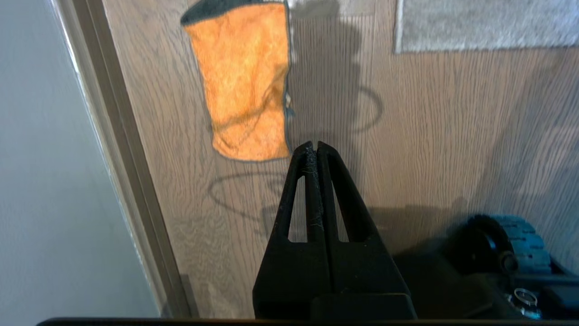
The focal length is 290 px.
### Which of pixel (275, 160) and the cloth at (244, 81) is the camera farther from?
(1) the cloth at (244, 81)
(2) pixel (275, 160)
(2) pixel (275, 160)

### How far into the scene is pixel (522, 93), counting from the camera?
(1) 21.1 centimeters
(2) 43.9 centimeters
(2) 43.9 centimeters

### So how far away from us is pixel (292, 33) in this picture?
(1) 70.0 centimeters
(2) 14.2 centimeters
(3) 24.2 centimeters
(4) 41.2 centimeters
(4) 41.2 centimeters

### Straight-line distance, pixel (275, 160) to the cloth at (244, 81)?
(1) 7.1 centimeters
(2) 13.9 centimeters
(2) 13.9 centimeters

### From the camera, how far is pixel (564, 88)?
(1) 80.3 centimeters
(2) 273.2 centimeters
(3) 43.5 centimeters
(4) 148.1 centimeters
(3) 43.5 centimeters

